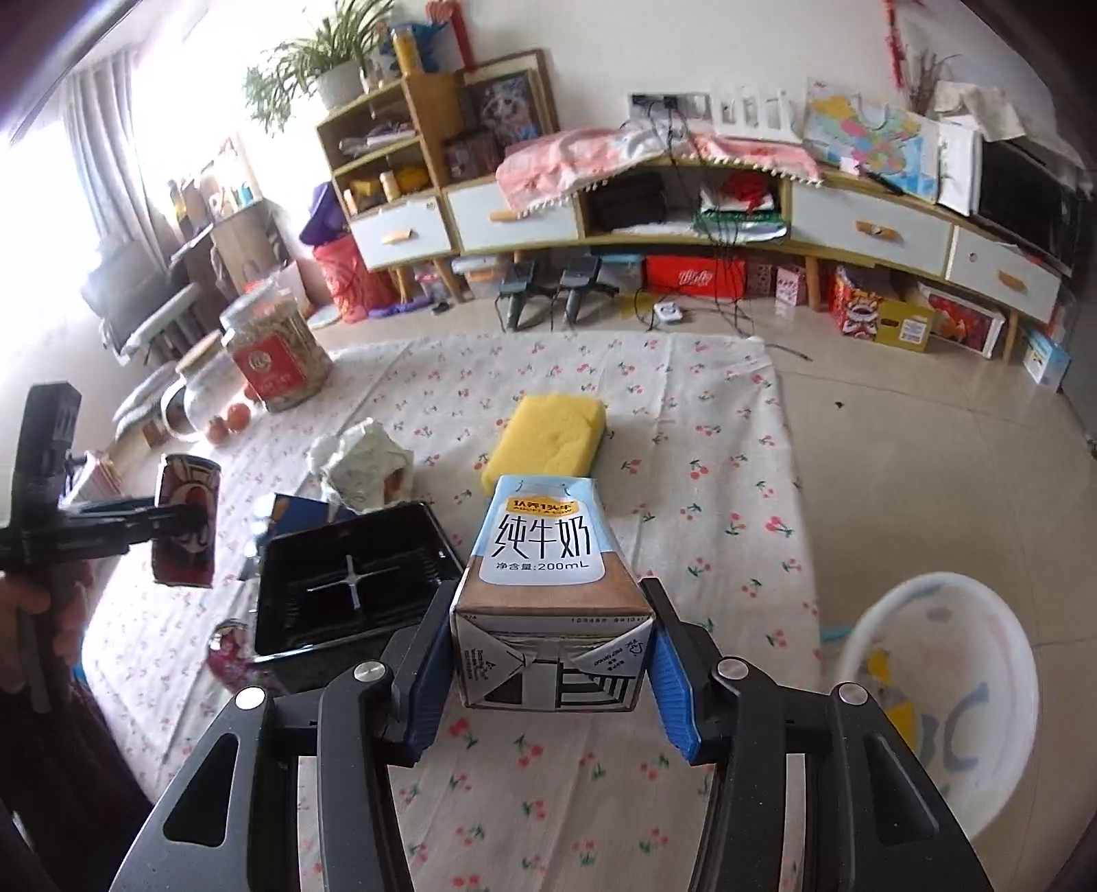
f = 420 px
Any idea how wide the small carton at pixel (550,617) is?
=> roughly 4.3 centimeters
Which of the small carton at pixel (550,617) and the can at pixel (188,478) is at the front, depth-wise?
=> the small carton
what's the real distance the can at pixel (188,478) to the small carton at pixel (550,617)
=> roughly 25.4 centimeters
